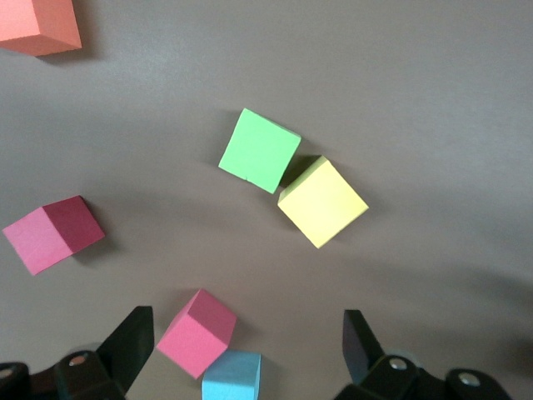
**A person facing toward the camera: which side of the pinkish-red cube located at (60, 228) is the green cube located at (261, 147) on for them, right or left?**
Left.

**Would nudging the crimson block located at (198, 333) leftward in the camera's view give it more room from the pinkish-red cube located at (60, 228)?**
No.

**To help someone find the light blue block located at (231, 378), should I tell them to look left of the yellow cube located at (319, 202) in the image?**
Yes.

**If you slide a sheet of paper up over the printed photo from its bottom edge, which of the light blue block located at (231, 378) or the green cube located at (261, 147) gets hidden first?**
The light blue block.

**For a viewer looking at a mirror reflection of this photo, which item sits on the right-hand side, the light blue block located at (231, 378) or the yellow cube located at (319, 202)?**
The light blue block.

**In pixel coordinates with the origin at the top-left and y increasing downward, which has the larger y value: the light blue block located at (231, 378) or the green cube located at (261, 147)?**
The light blue block.

